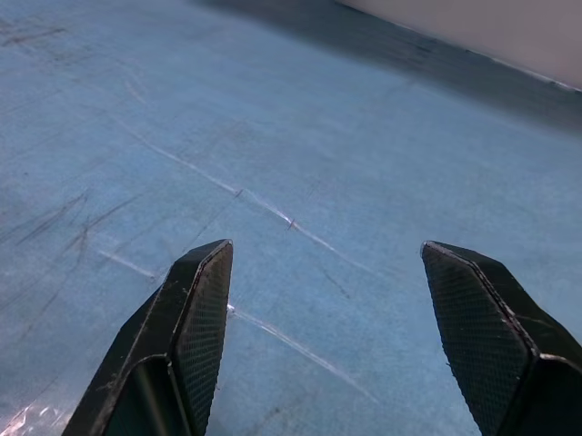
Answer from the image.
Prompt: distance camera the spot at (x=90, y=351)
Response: It's roughly 13.1 cm from the lens.

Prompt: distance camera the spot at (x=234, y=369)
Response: It's roughly 13.7 cm from the lens.

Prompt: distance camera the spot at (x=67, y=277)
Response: It's roughly 15.0 cm from the lens.

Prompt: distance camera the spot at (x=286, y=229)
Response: It's roughly 19.1 cm from the lens.

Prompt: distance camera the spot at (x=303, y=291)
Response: It's roughly 16.6 cm from the lens.

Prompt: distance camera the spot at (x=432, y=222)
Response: It's roughly 21.7 cm from the lens.

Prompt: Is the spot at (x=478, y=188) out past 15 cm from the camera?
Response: Yes

